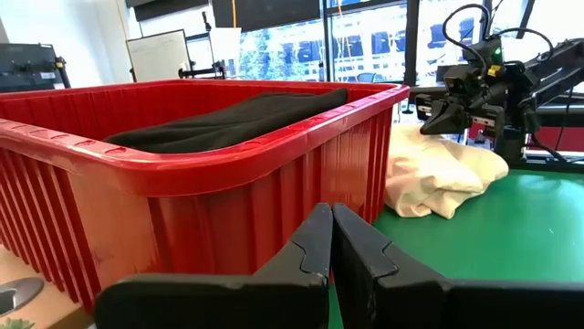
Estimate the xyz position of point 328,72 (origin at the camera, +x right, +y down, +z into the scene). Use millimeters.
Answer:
(412, -1136, 3526)

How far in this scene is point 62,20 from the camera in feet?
12.276

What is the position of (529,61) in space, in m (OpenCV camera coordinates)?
(0.486, -0.219, 0.603)

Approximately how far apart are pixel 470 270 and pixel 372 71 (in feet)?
10.863

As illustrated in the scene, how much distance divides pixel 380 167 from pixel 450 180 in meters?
0.124

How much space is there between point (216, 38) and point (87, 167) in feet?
11.538

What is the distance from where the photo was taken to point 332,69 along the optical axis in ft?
11.507

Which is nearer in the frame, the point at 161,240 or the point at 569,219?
the point at 161,240

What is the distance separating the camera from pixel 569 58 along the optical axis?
616 mm

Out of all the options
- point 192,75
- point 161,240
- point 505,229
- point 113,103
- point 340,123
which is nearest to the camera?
point 161,240

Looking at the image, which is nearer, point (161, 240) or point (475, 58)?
point (161, 240)

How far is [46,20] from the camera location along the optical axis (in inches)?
142.18

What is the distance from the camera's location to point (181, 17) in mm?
3915

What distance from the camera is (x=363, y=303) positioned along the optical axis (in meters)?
0.065

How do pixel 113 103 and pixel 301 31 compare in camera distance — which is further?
pixel 301 31

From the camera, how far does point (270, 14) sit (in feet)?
11.576

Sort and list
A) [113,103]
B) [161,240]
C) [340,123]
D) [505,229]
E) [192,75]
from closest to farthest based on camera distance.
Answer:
1. [161,240]
2. [340,123]
3. [505,229]
4. [113,103]
5. [192,75]

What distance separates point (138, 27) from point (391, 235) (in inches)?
193.36

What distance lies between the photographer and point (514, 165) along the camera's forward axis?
24.93 inches

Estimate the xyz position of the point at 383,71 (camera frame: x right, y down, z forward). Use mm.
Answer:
(1005, -1082, 3319)

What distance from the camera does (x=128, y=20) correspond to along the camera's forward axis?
4.110m

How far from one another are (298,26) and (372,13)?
2.771ft

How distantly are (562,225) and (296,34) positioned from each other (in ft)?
11.559
